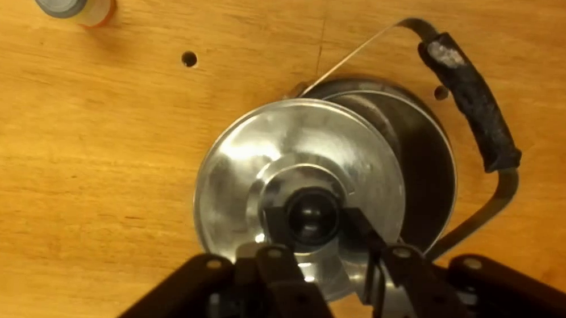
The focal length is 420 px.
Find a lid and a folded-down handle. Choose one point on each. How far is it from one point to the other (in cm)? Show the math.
Lid: at (240, 171), depth ≈ 17.5 cm
Folded-down handle: at (469, 100), depth ≈ 19.7 cm
Gap in the image plane ≈ 11.3 cm
Depth gap = 19.7 - 17.5 = 2.2 cm
Straight-line distance = √(gap in the image plane² + depth gap²) = √(11.3² + 2.2²) = 11.5 cm
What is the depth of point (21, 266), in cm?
29.2
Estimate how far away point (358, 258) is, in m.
0.136
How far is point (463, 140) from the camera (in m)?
0.263
